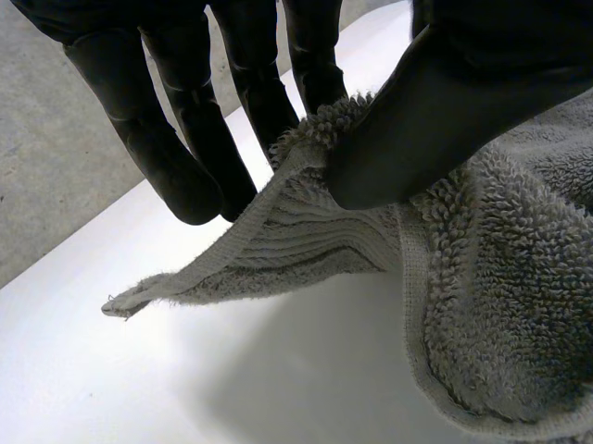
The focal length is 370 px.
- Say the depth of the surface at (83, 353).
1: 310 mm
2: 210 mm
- 1: 310 mm
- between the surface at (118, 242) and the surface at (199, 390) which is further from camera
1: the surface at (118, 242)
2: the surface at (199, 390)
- 1: the surface at (118, 242)
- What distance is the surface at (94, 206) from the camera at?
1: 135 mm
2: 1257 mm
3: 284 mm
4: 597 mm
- 4: 597 mm
